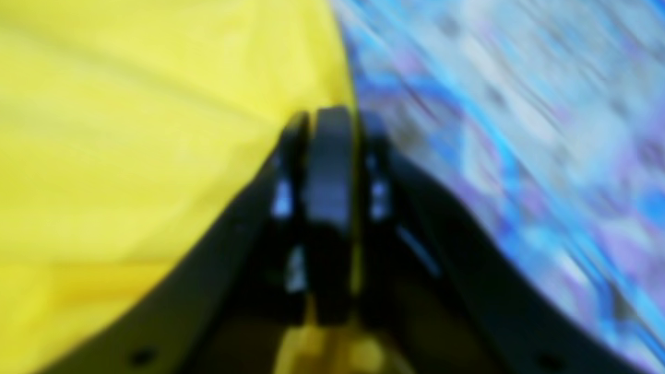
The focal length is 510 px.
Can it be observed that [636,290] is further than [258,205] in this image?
Yes

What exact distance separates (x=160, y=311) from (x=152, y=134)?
98 millimetres

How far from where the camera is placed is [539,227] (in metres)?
0.187

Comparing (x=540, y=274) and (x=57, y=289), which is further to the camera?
(x=540, y=274)

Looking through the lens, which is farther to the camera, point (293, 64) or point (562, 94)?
point (562, 94)

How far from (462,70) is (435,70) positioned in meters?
0.011

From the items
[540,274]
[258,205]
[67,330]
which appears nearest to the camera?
[258,205]

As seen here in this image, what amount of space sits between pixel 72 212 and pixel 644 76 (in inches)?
8.61

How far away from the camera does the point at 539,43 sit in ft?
0.654

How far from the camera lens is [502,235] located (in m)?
0.184

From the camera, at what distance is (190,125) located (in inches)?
6.10

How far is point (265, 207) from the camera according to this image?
87mm

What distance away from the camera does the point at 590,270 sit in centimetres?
18.8

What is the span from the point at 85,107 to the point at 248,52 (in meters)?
0.052

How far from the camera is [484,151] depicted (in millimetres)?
188

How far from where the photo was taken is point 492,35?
0.644 feet

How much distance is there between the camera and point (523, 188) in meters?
0.189

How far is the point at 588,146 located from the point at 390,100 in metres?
0.082

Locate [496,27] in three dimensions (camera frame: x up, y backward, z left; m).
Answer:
(0.063, -0.197, -0.065)

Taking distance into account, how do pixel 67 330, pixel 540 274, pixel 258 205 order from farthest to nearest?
pixel 540 274 → pixel 67 330 → pixel 258 205

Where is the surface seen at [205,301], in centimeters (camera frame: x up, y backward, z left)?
(-1.5, -6.7, 1.7)

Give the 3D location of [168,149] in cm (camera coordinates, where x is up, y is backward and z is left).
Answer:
(1.1, -15.3, 4.9)

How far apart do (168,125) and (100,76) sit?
2.5 centimetres
